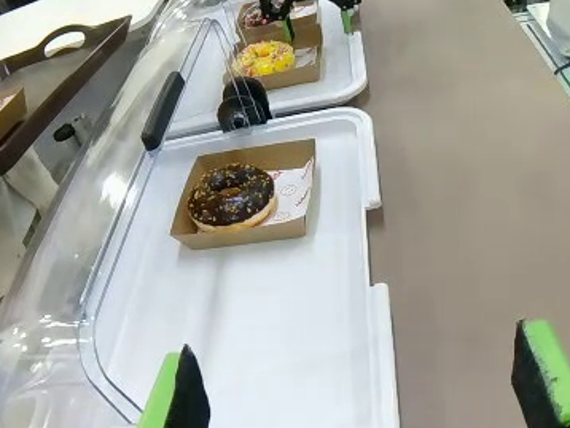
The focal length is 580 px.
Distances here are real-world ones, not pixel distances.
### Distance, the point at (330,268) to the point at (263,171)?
Approximately 144 millimeters.

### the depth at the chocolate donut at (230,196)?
Approximately 592 millimeters.

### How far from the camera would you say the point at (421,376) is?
Approximately 420 millimeters.

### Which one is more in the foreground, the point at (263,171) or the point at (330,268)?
The point at (330,268).

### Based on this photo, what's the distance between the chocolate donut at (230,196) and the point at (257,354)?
Approximately 184 millimeters.

